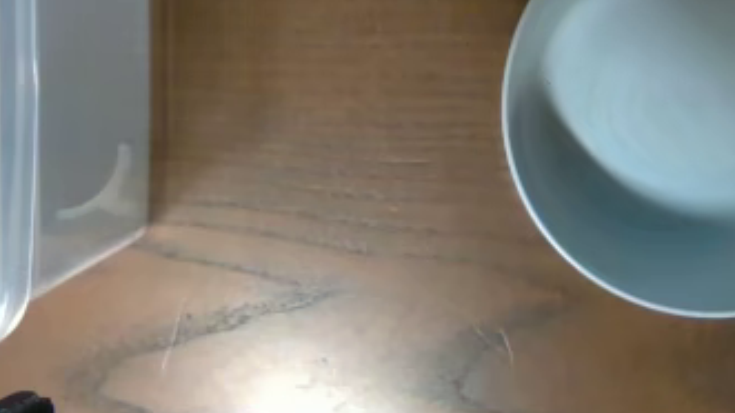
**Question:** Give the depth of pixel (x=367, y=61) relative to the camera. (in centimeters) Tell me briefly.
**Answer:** The distance between the lens and pixel (x=367, y=61) is 25.4 cm.

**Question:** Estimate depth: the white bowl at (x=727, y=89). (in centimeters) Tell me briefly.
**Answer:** Along the camera's viewing axis, the white bowl at (x=727, y=89) is 23.4 cm out.

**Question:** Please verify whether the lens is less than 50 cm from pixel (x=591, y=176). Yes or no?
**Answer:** Yes.

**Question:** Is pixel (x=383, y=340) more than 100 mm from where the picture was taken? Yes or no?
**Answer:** Yes.

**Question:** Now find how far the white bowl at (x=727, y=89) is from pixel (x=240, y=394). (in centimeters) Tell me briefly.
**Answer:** Going straight from pixel (x=240, y=394) to the white bowl at (x=727, y=89) covers 20.6 cm.

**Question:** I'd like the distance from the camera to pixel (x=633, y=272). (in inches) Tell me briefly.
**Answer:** The distance from the camera to pixel (x=633, y=272) is 8.5 in.

